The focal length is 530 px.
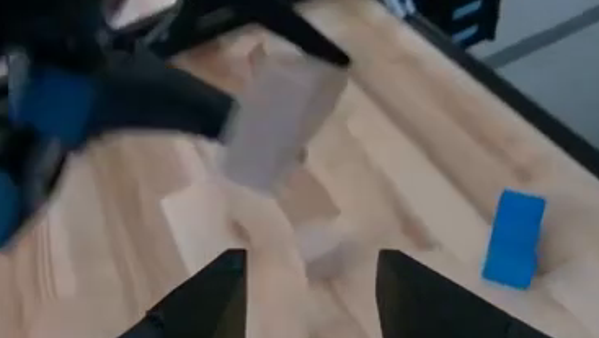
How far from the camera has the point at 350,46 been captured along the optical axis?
1.882 feet

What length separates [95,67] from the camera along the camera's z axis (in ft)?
0.53

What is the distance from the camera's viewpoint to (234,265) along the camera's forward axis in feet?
0.31

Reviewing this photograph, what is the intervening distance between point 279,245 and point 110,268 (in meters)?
0.14

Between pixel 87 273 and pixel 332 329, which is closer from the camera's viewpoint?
pixel 332 329

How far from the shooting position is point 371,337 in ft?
1.17

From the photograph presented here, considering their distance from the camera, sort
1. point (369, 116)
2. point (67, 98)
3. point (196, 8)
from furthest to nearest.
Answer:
point (196, 8)
point (369, 116)
point (67, 98)

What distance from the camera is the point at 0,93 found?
0.59 m

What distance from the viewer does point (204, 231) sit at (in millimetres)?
437

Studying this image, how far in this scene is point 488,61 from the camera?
1783 mm

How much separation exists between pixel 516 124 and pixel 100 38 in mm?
389

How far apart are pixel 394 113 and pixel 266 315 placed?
8.89 inches

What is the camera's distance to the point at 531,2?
1.98 metres

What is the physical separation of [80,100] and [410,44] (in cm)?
45.0

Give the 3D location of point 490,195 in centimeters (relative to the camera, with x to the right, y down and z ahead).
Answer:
(14.8, 2.1, 42.0)

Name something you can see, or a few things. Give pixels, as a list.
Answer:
- bar (278, 123)

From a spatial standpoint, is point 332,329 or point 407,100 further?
point 407,100

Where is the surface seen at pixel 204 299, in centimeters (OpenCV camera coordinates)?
(-1.4, 2.0, 7.9)
